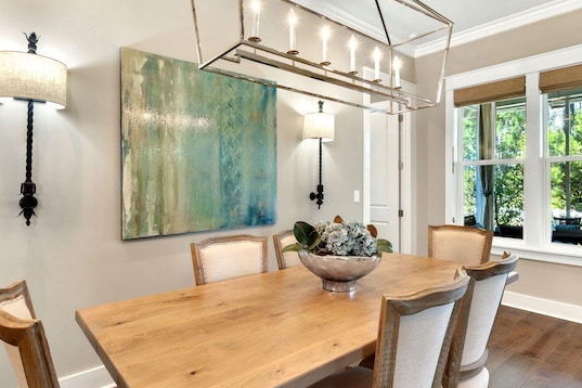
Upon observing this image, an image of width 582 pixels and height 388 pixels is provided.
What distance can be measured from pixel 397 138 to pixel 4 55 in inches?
144

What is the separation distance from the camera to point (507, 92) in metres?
3.62

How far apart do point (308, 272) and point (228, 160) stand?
112 centimetres

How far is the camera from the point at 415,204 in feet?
14.3

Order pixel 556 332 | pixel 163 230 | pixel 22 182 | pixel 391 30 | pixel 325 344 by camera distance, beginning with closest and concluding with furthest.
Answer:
pixel 325 344, pixel 22 182, pixel 163 230, pixel 556 332, pixel 391 30

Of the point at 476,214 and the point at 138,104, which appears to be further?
the point at 476,214

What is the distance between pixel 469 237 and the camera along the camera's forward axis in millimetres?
2445

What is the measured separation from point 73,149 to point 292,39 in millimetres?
1432

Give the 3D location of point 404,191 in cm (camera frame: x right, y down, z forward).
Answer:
(139, -3, 430)

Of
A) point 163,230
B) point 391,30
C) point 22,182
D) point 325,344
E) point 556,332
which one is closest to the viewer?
point 325,344

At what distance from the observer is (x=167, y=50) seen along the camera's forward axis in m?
2.46

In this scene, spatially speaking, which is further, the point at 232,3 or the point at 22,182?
the point at 232,3

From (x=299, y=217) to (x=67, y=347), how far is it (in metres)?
1.86

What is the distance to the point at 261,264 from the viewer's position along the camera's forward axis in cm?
211

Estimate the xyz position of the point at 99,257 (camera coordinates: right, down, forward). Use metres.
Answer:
(-1.14, 0.38, 2.21)

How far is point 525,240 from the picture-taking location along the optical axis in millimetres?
3511

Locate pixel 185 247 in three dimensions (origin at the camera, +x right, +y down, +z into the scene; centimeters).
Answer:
(-72, 38, 254)

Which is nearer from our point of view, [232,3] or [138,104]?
[138,104]

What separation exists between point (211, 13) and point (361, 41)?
1.65 meters

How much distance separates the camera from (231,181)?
8.85 feet

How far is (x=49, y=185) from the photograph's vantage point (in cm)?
206

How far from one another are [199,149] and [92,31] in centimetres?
89

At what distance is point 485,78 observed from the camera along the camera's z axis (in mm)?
3791
